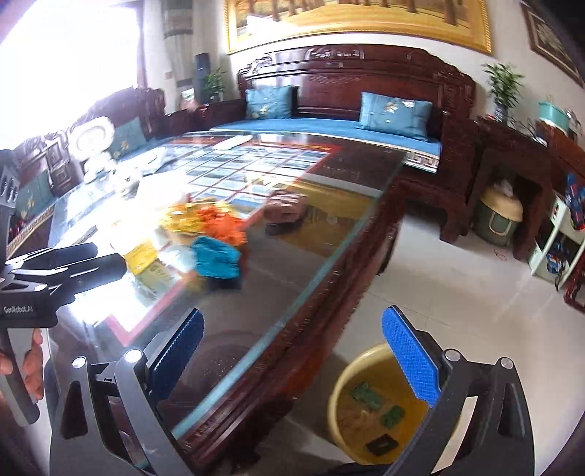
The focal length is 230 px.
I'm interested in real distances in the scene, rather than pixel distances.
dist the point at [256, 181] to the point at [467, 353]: 92 centimetres
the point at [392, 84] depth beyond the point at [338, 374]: 56 centimetres
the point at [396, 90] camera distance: 119 centimetres
